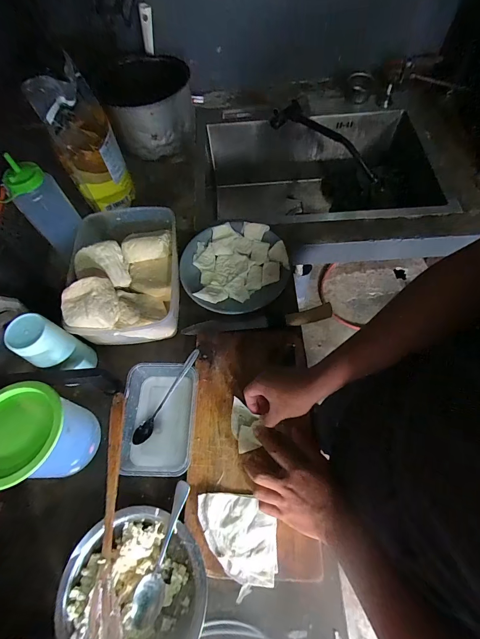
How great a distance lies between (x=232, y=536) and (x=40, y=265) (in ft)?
2.10

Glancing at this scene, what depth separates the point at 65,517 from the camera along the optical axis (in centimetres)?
50.0

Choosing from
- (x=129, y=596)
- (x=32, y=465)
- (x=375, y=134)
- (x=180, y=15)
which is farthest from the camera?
(x=375, y=134)

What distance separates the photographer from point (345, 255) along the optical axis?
734 mm

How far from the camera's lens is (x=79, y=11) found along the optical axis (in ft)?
2.20

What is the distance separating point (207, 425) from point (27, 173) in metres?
0.50

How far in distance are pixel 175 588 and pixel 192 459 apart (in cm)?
15.7

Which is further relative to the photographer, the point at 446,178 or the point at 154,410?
the point at 446,178

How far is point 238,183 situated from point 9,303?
79.8cm

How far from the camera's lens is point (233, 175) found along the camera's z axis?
1.04 metres

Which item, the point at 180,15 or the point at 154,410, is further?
the point at 180,15

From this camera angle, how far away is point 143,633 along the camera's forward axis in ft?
1.34

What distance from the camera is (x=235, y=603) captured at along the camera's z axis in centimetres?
43.0

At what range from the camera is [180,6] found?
763 mm

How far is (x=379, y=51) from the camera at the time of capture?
3.071ft

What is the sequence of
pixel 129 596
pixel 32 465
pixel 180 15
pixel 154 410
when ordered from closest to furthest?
pixel 32 465, pixel 129 596, pixel 154 410, pixel 180 15

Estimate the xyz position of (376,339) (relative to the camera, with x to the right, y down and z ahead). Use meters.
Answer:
(0.178, 0.025, 0.423)

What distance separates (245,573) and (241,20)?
1.13 meters

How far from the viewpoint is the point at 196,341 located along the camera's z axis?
589mm

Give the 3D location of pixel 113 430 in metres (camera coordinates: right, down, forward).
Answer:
(-0.189, 0.167, 0.485)

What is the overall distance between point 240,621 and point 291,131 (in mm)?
1078

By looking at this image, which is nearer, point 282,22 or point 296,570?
point 296,570

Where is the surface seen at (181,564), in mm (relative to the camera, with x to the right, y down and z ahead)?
(-80, 335, 442)
